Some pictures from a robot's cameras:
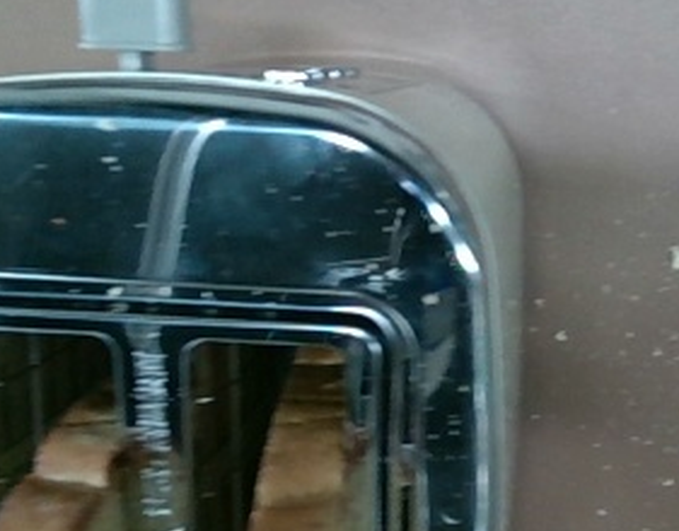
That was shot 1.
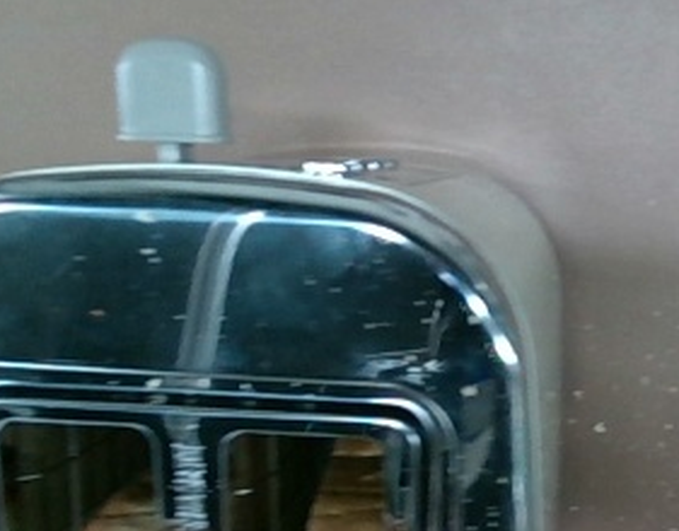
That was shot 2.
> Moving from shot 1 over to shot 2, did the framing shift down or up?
up
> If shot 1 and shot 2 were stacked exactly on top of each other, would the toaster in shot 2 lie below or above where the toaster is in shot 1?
below
